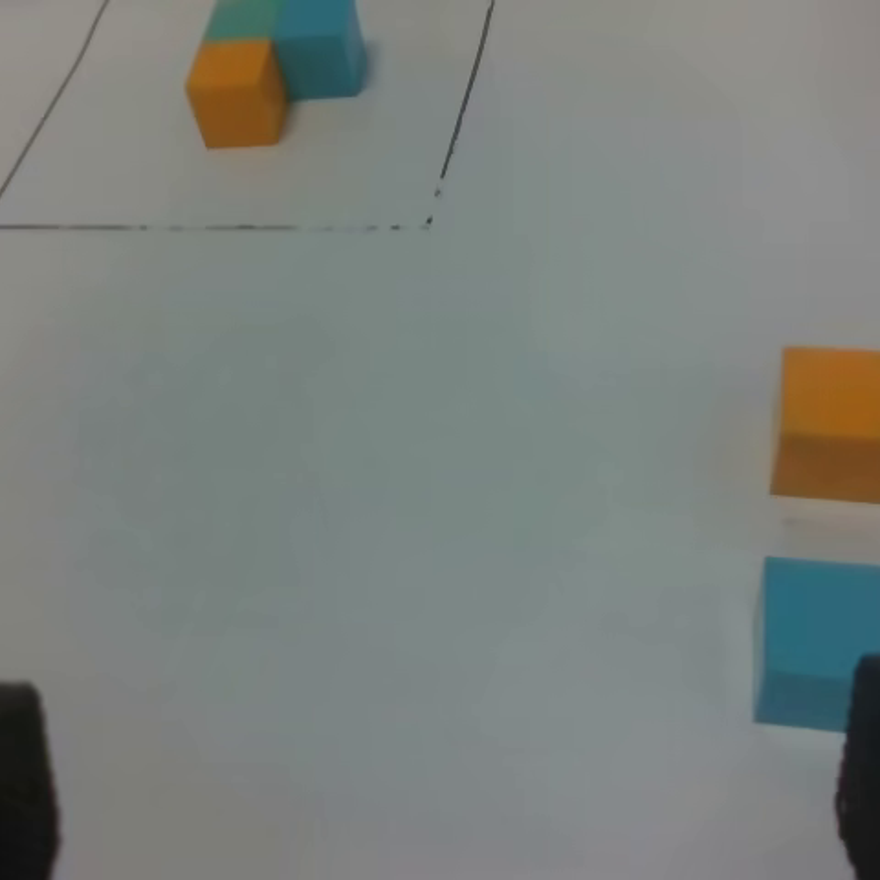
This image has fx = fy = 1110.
[request] Suppose a sheet of paper hides the photo's right half. Would most of the orange cube near [840, 422] be hidden?
Options: no | yes
[reply] yes
[request] Which side edge of the frame is the orange cube near [840, 422] closest to: left or right?
Options: left | right
[reply] right
